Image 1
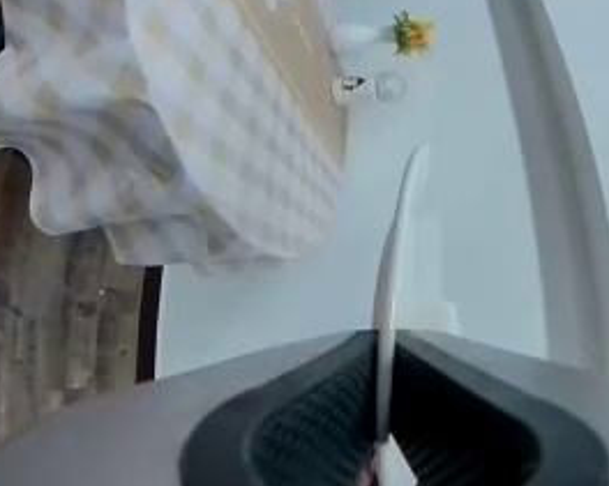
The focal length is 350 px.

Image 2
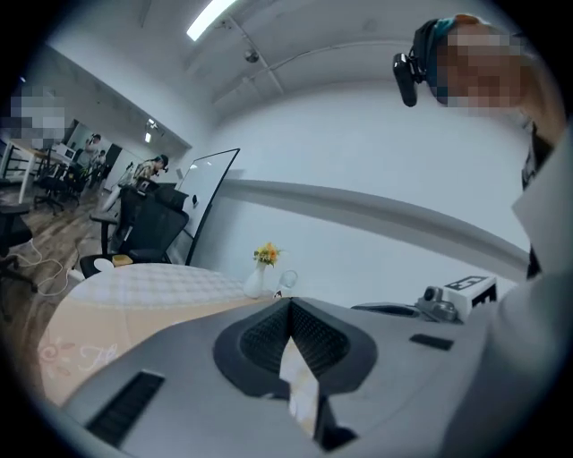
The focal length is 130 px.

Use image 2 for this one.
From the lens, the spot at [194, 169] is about 1.526 m away.
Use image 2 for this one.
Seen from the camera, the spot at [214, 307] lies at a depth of 0.437 m.
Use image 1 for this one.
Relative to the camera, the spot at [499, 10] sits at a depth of 0.990 m.
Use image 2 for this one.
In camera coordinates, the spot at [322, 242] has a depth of 0.826 m.
